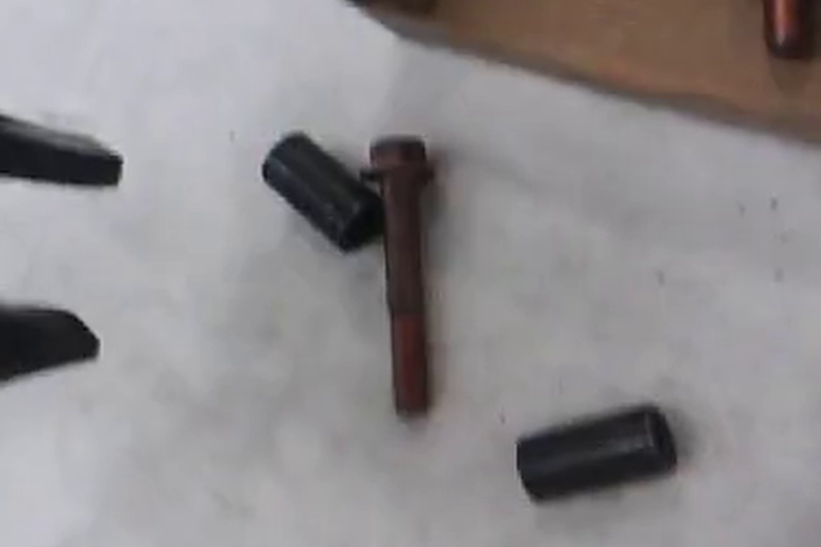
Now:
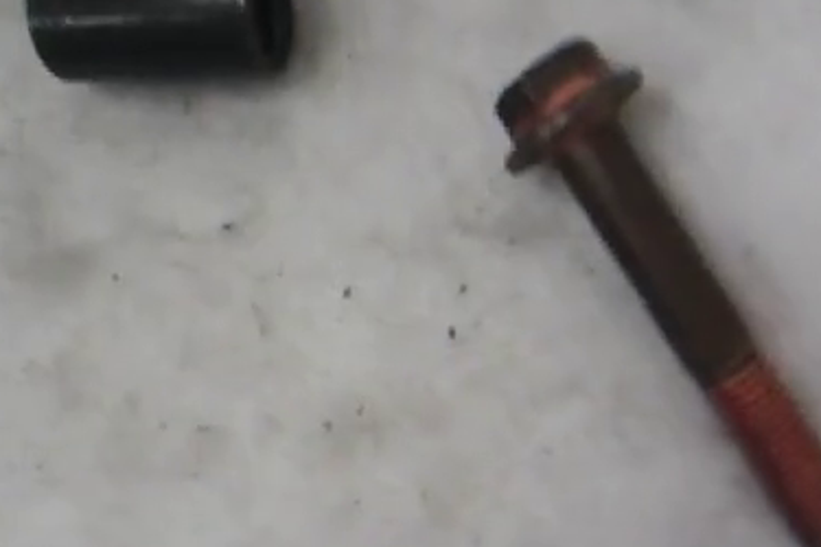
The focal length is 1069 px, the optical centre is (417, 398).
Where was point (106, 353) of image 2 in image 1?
out of view
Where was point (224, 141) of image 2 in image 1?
[645, 514]
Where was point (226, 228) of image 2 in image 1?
out of view
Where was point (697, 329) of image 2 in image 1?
out of view
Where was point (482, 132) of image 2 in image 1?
[818, 471]
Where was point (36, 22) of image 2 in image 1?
[526, 479]
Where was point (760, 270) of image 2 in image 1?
out of view
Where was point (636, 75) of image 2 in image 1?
out of view
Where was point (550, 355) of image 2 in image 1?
out of view
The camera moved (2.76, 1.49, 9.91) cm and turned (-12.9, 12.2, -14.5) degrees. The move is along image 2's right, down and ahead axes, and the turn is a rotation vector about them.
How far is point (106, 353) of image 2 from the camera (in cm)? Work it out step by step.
In image 1: out of view, so can't triangulate
Depth ≈ 17.4 cm
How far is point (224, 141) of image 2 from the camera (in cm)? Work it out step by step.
In image 1: (645, 514)
Lens distortion: small
Without the rotation = (645, 514) rotated by (12.9, -12.2, 14.5) degrees = (410, 298)
Parallax in x = 410 - 224 = 186 px
Pixels from centre = 410 - 417 = -7 px
Depth = (focal length · move right - pixels from centre · move ahead) / parallax = (1069 · 2.76 - (-7) · 9.91) / 186 = (2950.44 - (-69.37)) / 186 = 3019.81 / 186 = 16.2 cm
